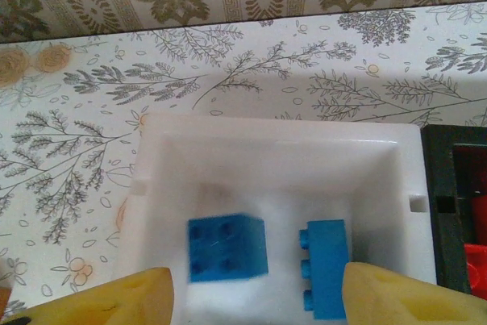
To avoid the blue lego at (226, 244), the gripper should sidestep right.
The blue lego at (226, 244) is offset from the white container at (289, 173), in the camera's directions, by 1.3 in to the left, 1.4 in down and 0.4 in back.
